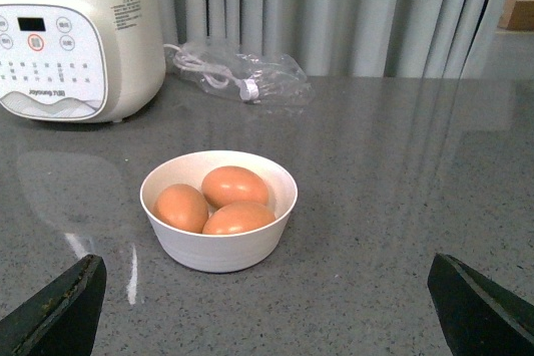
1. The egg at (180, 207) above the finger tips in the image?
Yes
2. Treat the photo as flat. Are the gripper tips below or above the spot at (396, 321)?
Above
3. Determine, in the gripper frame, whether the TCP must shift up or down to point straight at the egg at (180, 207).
Down
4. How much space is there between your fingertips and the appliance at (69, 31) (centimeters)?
41.7 centimetres
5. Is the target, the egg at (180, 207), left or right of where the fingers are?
Left
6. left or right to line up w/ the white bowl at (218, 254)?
Left
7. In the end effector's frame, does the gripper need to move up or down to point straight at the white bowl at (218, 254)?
Down
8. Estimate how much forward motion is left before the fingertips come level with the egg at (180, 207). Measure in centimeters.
16.6 centimetres
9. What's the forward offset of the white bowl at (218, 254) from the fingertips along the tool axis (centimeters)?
13.2 centimetres
